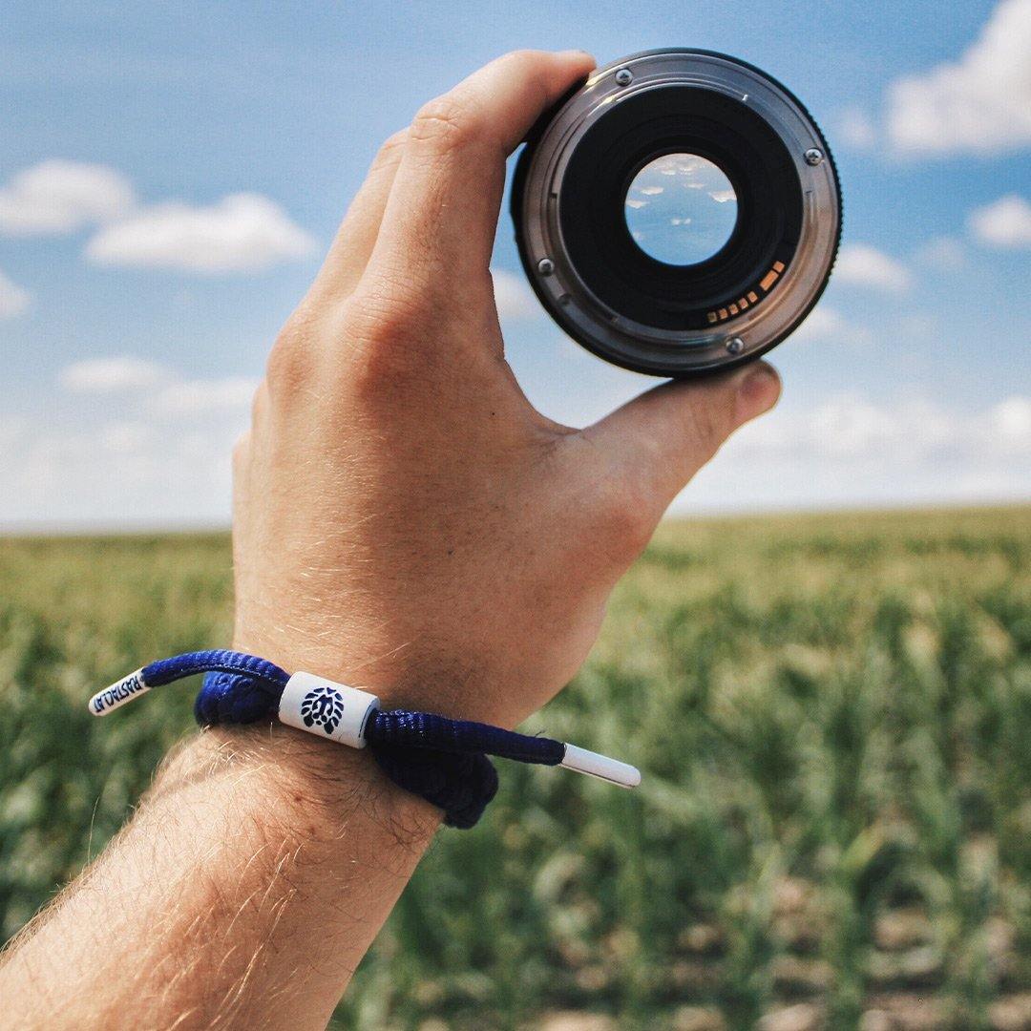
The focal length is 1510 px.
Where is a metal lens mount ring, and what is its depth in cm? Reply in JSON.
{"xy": [640, 282], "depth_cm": 33.5}
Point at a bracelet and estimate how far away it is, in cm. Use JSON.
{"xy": [361, 724], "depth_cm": 27.9}
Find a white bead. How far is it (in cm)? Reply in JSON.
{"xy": [326, 708], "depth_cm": 28.1}
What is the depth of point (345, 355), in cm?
30.8
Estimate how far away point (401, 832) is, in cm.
28.6
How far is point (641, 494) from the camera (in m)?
0.32
